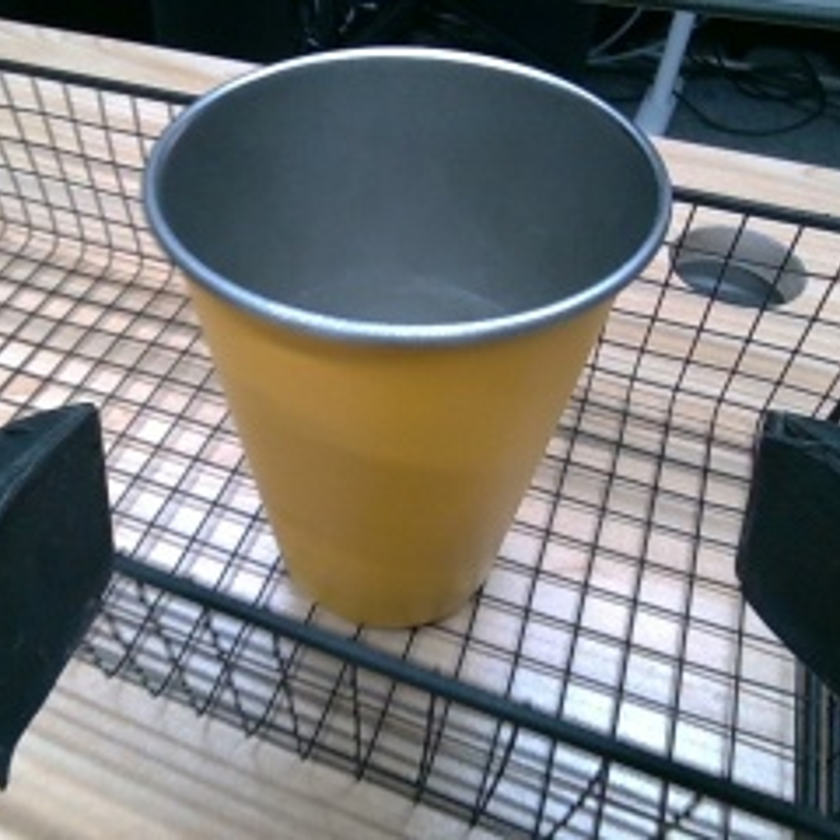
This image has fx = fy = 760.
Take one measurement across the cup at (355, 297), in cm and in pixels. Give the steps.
True span ~ 7.5 cm
Opposite edges: (145, 187), (560, 405)
Apparent span = sqrt((560 - 145)**2 + (405 - 187)**2) = 469 px
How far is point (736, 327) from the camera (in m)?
0.265
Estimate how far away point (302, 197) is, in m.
0.166
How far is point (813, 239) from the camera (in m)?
0.297
